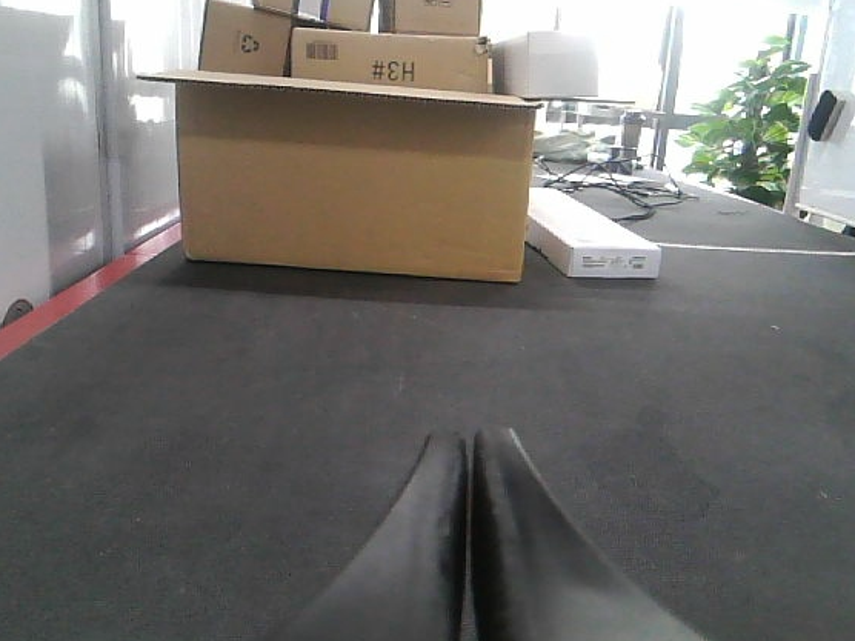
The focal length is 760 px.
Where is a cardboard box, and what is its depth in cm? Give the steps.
Position in the image: (308, 172)
Edge pixels: (178, 163), (528, 190)
Size in the image = √((528 - 178)² + (190 - 163)²) = 351 px
Actual size ≈ 43.5 cm
Distance = focal length · actual size / size in the image = 760 · 43.5 / 351 = 94.2 cm
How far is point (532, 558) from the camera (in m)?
0.079
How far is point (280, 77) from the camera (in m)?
0.901
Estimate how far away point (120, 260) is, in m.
1.023
